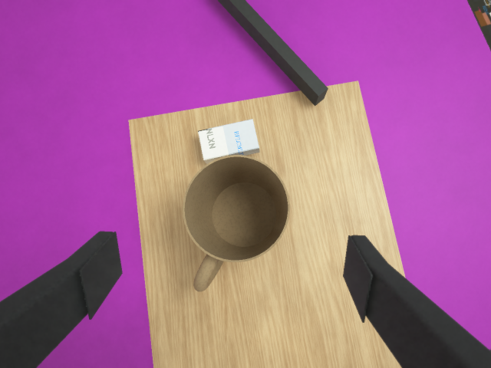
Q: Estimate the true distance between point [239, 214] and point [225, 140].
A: 70 mm
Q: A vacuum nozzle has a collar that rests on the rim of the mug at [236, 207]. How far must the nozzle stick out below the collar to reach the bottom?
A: 72 mm
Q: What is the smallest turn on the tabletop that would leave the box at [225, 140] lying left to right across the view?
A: 12 degrees
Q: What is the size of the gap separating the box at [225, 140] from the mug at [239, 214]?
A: 21 mm
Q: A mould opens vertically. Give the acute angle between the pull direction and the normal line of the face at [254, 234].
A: 0 degrees
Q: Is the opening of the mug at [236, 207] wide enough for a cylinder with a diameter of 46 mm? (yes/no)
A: yes
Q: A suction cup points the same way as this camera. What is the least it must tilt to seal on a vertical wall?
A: 80 degrees
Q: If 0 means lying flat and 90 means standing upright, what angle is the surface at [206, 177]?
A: 88 degrees
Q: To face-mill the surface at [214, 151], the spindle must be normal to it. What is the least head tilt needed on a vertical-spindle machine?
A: 0 degrees
